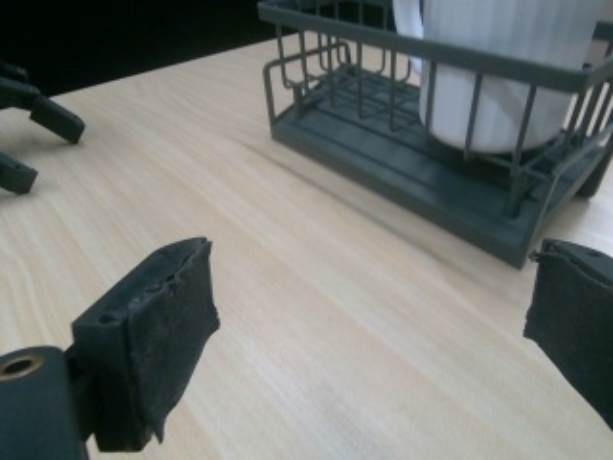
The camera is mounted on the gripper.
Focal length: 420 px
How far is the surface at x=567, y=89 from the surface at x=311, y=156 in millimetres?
about 195 mm
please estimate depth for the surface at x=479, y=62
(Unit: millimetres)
about 185 mm
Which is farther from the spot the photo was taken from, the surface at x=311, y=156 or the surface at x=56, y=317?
the surface at x=311, y=156
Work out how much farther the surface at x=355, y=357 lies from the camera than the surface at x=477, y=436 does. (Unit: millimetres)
about 32 mm
